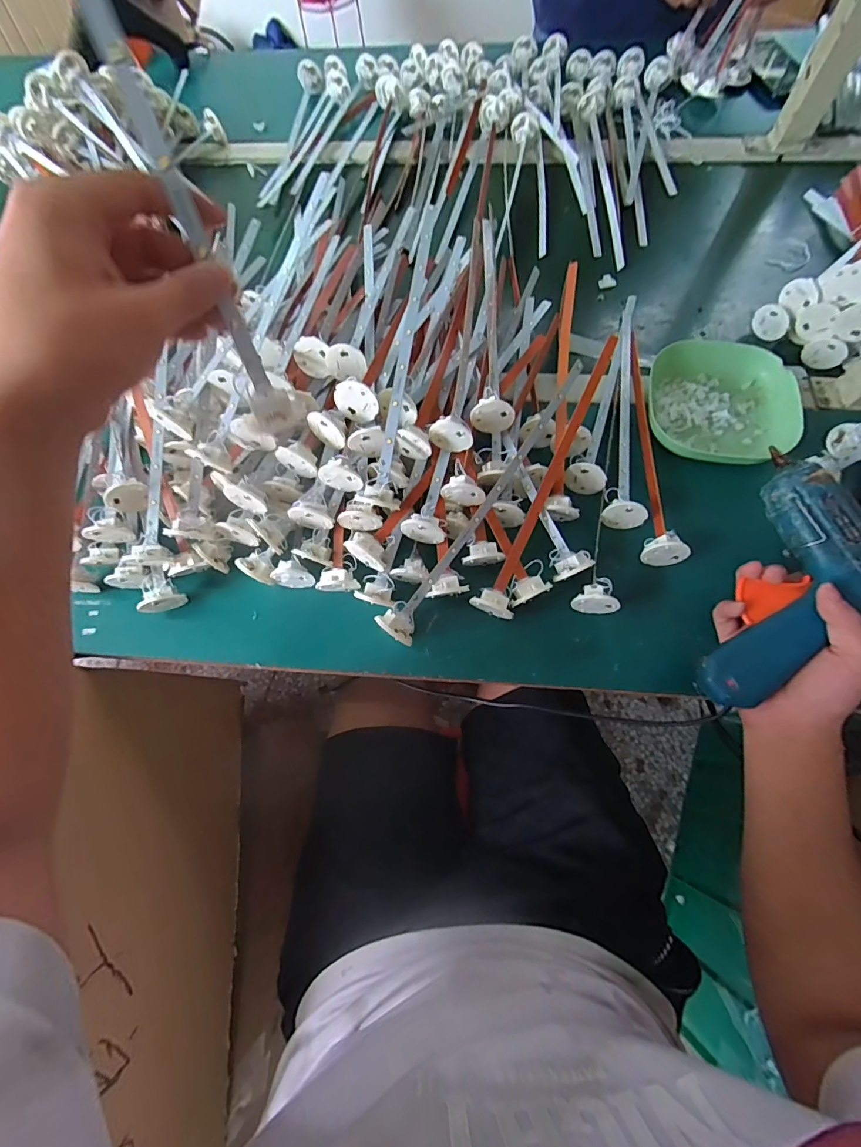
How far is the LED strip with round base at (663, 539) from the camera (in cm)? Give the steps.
Edges: (633, 336), (645, 564)
True span ~ 22.4 cm
Span in pixels = sqrt((645 - 633)**2 + (564 - 336)**2) = 228 px
Focal length ~ 450 px
Depth = focal length * true span / span in pixels = 450 * 22.4 / 228 = 44.2 cm
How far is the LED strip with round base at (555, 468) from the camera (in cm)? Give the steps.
Edges: (611, 336), (502, 617)
True span ~ 27.5 cm
Span in pixels = sqrt((611 - 502)**2 + (617 - 336)**2) = 301 px
Depth = focal length * true span / span in pixels = 450 * 27.5 / 301 = 41.1 cm
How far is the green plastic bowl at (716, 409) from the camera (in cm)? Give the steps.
Edges: (648, 403), (803, 403)
True span ~ 15.5 cm
Span in pixels = 803 - 648 = 155 px
Depth = focal length * true span / span in pixels = 450 * 15.5 / 155 = 45.0 cm
